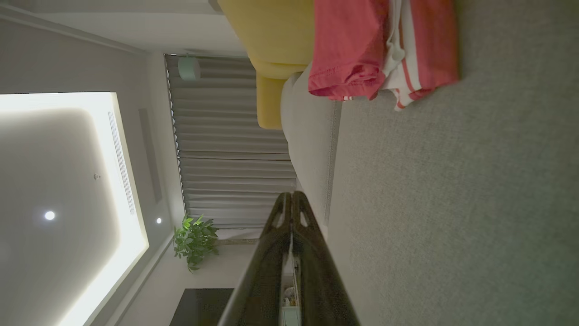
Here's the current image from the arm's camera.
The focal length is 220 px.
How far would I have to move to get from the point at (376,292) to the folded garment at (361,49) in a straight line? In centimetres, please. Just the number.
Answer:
21.9
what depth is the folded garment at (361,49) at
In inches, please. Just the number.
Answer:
6.6
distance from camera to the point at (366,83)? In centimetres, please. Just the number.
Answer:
20.1
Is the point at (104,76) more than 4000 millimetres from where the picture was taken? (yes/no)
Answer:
No.
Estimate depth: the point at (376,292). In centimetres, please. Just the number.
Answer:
21.9
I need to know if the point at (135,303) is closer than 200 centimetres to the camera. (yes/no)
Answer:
No.
